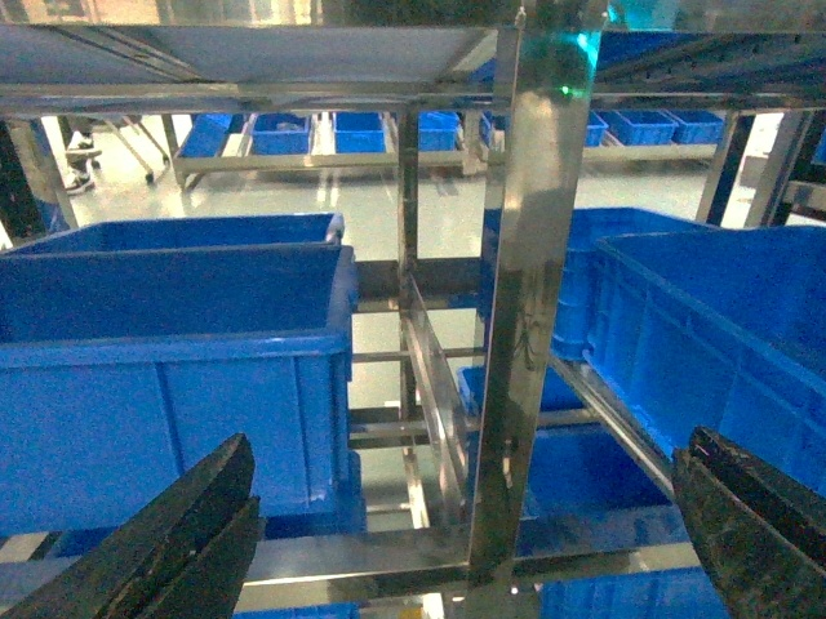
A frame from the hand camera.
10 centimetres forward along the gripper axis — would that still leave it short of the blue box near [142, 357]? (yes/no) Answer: yes
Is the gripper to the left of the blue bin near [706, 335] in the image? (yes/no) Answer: yes
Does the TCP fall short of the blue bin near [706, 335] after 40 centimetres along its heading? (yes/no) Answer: no
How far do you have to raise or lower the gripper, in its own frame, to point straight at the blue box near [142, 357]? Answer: For the arm to point straight at the blue box near [142, 357], its up/down shift in the tool frame is 13.7 centimetres down.
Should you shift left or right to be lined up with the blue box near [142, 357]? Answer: To reach the blue box near [142, 357], the hand has to go left.
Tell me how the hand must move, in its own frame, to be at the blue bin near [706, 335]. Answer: The hand-frame displacement from the fingertips to the blue bin near [706, 335] is 23.3 centimetres right, 16.5 centimetres down and 29.9 centimetres forward.
